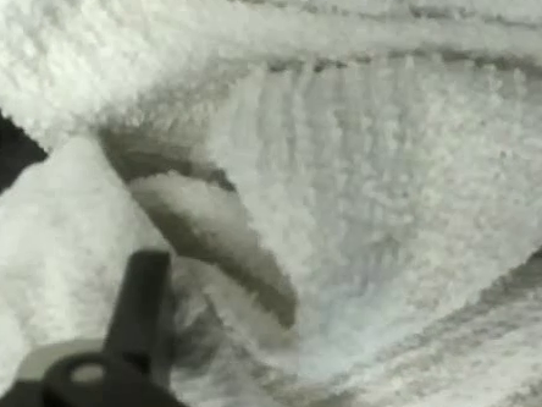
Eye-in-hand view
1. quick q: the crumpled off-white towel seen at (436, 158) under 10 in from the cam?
yes
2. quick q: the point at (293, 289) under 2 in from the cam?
no
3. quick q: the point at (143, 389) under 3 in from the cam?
no
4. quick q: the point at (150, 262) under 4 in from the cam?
no
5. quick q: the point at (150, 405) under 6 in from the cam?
yes
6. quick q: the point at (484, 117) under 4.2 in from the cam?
no
